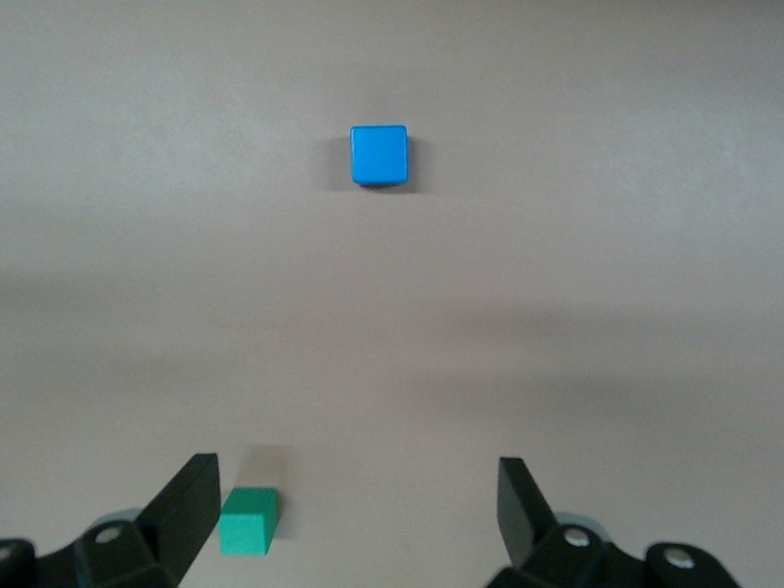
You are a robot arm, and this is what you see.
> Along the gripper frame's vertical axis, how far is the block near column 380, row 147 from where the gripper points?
Up: 16.0 centimeters
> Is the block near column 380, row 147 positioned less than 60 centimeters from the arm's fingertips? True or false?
True
